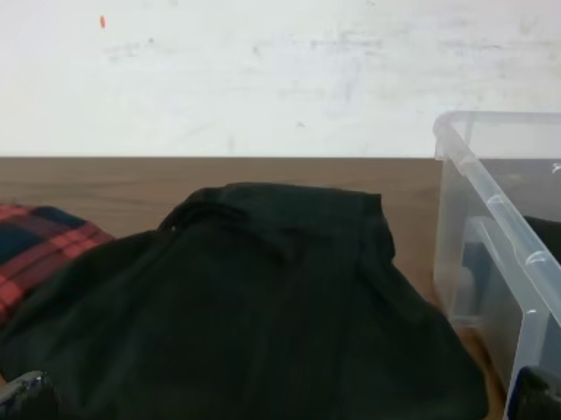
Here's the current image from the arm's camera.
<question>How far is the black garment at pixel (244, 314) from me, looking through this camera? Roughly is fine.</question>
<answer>29cm</answer>
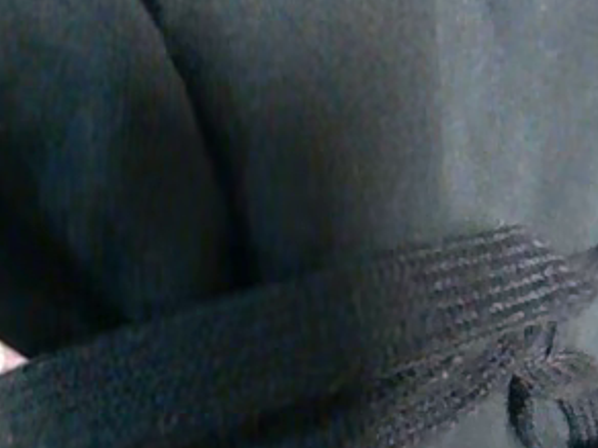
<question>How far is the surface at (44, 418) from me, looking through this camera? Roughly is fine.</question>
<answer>7cm</answer>
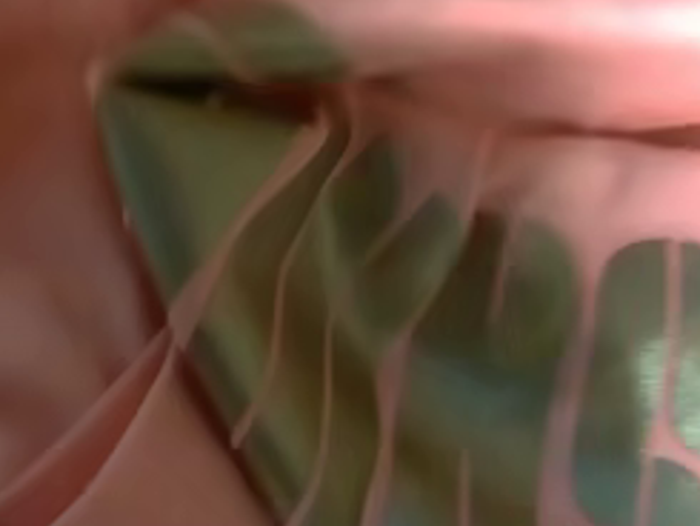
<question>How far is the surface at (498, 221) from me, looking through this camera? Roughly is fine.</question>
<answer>11cm</answer>
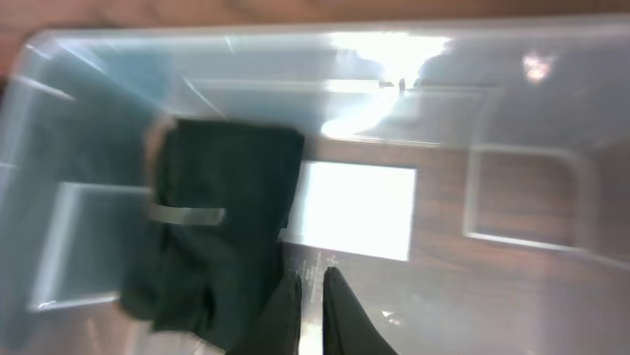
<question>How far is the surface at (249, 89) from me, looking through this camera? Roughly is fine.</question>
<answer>21cm</answer>
